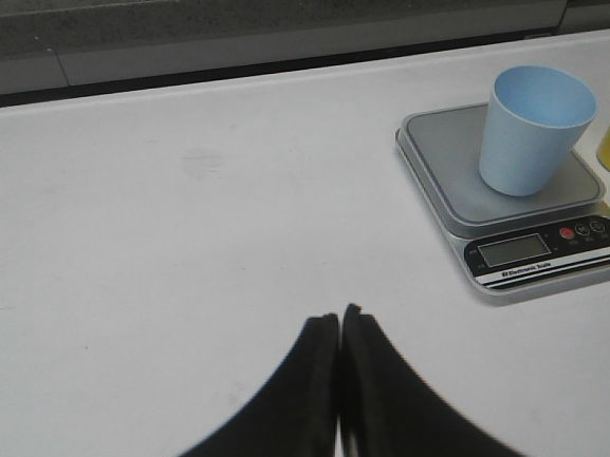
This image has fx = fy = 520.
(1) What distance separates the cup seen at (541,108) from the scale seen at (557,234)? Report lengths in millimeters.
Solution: 104 millimeters
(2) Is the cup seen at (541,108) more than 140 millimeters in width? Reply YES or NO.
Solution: NO
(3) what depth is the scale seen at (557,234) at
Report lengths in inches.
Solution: 16.8 inches
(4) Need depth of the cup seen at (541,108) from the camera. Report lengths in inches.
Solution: 16.6 inches
